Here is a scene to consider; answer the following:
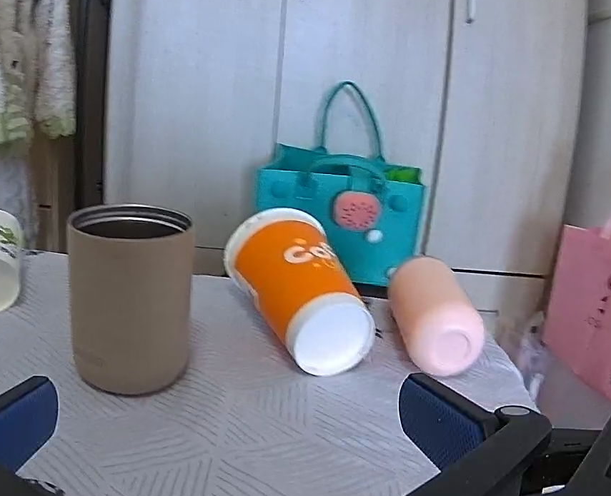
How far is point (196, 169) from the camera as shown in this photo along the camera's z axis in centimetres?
107.2

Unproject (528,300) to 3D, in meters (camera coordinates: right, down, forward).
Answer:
(0.562, 0.125, 1.244)

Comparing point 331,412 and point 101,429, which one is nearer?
point 101,429

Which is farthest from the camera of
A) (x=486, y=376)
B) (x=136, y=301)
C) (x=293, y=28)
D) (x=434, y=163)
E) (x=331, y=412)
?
(x=434, y=163)

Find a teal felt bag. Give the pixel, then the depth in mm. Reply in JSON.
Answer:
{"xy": [339, 209], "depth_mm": 895}

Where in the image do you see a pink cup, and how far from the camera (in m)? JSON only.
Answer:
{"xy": [435, 327], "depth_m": 0.359}

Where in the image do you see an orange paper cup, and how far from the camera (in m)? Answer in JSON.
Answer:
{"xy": [303, 291], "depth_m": 0.355}

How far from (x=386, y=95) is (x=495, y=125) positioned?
258mm

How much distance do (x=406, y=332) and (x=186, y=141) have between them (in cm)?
79.5

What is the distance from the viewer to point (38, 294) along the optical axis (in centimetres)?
40.2

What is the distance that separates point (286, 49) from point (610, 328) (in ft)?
2.662

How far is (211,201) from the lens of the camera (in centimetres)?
109.3

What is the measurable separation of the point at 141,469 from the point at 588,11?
4.364 ft

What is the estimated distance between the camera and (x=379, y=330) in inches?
16.99

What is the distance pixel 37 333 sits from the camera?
1.127 feet

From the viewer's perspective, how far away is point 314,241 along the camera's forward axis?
1.348 feet

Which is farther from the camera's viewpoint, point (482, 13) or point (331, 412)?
point (482, 13)

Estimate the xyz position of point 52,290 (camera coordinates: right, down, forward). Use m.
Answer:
(-0.213, 0.036, 0.413)

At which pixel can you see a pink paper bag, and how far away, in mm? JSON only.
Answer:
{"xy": [610, 305], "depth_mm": 840}

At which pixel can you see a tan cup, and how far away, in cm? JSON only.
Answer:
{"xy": [129, 300], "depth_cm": 27.3}

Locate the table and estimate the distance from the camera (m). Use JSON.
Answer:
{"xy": [256, 448], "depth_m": 0.272}

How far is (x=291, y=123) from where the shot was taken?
1.062 metres

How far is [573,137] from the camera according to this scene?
3.697ft
